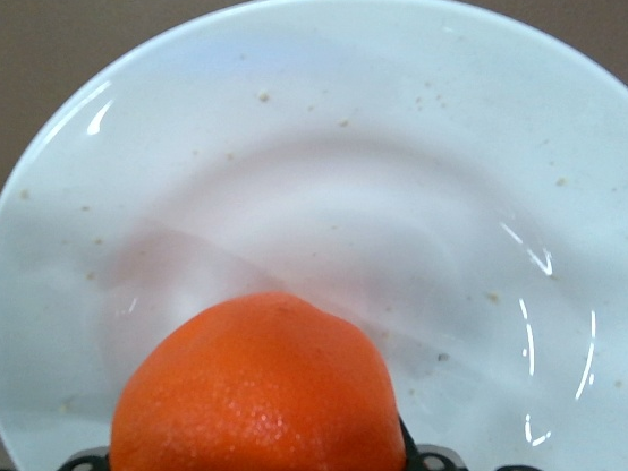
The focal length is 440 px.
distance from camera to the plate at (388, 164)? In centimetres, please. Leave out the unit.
14.4
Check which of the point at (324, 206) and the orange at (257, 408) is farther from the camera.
point at (324, 206)
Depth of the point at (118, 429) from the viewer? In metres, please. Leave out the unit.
0.102
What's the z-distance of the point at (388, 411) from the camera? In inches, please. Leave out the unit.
4.4
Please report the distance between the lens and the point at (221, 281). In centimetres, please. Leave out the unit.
15.8
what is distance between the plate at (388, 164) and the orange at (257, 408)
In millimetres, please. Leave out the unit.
87
